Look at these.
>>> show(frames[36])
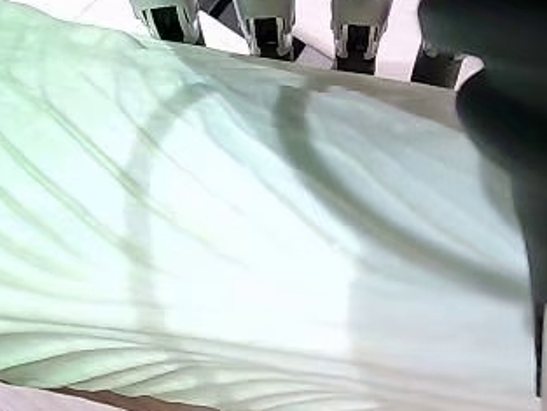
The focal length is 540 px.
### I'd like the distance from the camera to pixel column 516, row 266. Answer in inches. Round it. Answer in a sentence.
Looking through the camera, pixel column 516, row 266 is about 4 inches away.

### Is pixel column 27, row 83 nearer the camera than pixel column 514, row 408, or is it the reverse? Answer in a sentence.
Of pixel column 27, row 83 and pixel column 514, row 408, the camera is closer to pixel column 514, row 408.

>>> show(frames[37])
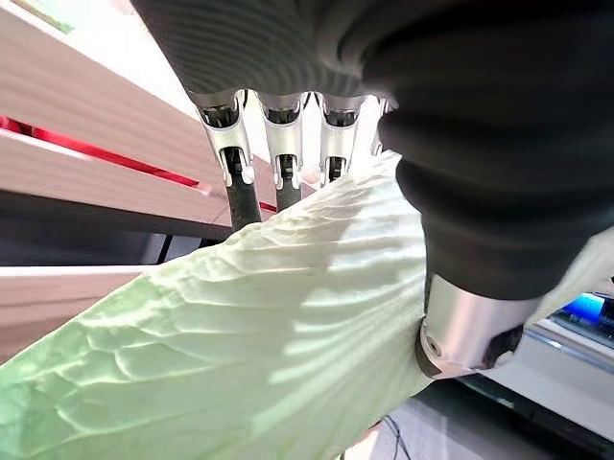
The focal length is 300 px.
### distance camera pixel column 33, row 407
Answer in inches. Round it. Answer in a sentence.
Relative to the camera, pixel column 33, row 407 sits at a depth of 3 inches.

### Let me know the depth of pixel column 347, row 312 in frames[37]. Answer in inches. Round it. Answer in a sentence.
Pixel column 347, row 312 in frames[37] has a depth from the camera of 4 inches.

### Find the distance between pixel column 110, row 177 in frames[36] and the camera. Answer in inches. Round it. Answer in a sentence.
The camera is separated from pixel column 110, row 177 in frames[36] by 4 inches.

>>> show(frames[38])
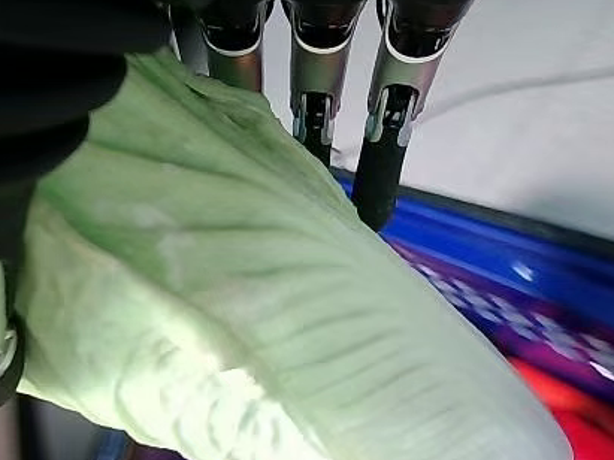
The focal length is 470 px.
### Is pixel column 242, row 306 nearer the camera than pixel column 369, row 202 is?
yes

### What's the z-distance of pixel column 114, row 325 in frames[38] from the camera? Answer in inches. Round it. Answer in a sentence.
The range from the camera to pixel column 114, row 325 in frames[38] is 4 inches.

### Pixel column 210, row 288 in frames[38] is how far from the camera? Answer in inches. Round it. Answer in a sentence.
Pixel column 210, row 288 in frames[38] lies at roughly 4 inches from the camera.

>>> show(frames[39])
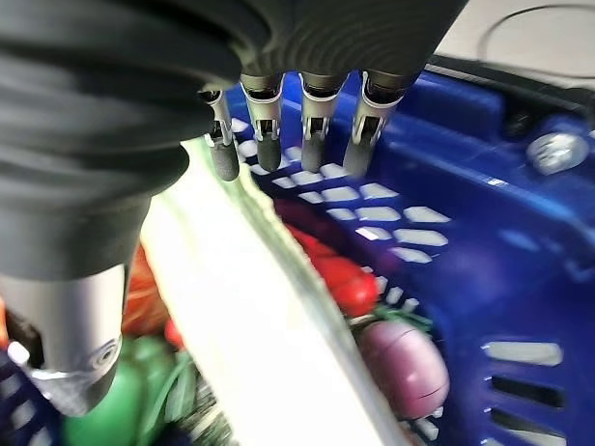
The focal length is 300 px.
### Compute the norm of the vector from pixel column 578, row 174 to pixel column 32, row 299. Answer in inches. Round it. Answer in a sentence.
distance from pixel column 578, row 174 to pixel column 32, row 299 is roughly 7 inches

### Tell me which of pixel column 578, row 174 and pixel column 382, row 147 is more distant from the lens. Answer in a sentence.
Between pixel column 578, row 174 and pixel column 382, row 147, the greater distance from the camera belongs to pixel column 382, row 147.

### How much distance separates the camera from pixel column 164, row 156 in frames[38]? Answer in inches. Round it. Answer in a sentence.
From the lens, pixel column 164, row 156 in frames[38] is about 4 inches away.

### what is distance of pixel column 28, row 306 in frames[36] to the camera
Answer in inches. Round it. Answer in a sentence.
Pixel column 28, row 306 in frames[36] sits 4 inches from the camera.

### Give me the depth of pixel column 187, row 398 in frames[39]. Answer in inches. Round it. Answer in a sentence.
The image puts pixel column 187, row 398 in frames[39] at a depth of 10 inches.

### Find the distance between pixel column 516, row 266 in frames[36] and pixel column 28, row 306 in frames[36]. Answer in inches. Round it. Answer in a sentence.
The 3D distance between pixel column 516, row 266 in frames[36] and pixel column 28, row 306 in frames[36] comes to 4 inches.

